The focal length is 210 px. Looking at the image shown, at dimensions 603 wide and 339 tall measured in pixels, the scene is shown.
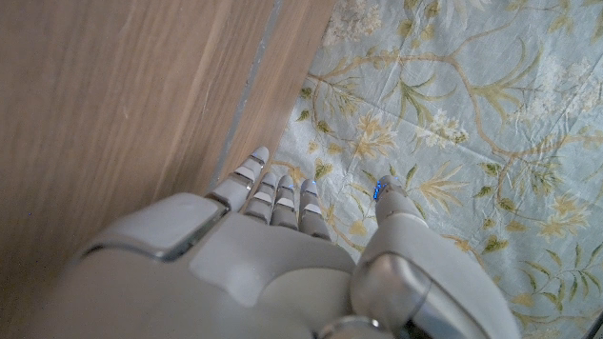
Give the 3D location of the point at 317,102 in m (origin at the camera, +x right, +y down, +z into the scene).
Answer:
(0.038, -0.144, 0.498)

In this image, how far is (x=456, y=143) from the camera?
0.45 metres

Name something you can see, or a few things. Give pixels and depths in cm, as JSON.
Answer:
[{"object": "floral curtain", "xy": [472, 122], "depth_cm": 43.7}]

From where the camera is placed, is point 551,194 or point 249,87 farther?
point 551,194

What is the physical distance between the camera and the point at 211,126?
21.2 centimetres

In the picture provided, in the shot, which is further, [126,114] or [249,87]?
[249,87]

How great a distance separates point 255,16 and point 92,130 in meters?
0.17

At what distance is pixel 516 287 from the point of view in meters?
0.49

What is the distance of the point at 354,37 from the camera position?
463 mm

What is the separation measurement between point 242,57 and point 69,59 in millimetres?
143

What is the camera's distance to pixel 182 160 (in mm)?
192

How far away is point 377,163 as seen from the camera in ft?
1.61

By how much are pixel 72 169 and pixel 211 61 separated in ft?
0.37

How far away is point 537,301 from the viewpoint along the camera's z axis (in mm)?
488

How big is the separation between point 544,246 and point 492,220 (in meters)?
0.12

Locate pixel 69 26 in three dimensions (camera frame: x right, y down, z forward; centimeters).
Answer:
(-9.4, -5.4, 9.0)

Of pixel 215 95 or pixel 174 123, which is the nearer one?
pixel 174 123

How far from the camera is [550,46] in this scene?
0.39 metres
